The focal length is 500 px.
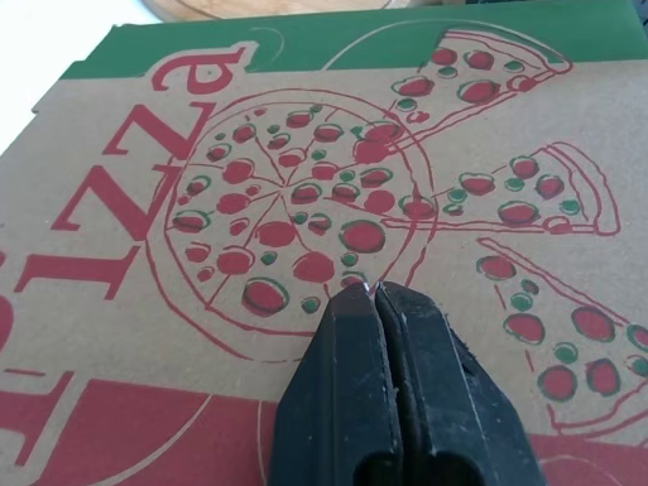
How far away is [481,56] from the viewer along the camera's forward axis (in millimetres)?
160

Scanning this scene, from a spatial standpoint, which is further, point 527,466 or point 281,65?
point 281,65

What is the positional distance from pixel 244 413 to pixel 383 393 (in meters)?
0.04

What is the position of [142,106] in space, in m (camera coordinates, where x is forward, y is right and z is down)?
(0.167, -0.061, -0.045)

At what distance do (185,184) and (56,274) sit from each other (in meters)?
0.04

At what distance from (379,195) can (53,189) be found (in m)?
0.09

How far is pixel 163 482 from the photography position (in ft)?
0.28

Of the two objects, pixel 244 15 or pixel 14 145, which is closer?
pixel 14 145

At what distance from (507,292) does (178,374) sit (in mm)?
70

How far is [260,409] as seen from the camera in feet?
0.30

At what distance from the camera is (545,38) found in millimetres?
161

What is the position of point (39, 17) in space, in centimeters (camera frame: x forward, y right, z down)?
(31.3, -17.9, -14.2)

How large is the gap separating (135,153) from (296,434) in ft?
0.38

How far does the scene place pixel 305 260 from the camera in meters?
0.12

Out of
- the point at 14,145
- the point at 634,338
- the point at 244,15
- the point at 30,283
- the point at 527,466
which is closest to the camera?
the point at 527,466

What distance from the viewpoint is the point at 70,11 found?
31.9 centimetres

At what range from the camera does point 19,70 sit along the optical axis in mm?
279

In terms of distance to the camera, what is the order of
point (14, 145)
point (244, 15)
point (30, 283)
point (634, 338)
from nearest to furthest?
point (634, 338), point (30, 283), point (14, 145), point (244, 15)

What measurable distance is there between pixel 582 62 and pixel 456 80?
3.8 centimetres

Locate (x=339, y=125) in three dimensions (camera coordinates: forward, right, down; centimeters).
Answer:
(14.7, 0.4, -3.4)

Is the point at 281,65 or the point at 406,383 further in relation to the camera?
the point at 281,65

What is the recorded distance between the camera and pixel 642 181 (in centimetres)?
11.5

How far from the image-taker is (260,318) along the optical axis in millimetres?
107
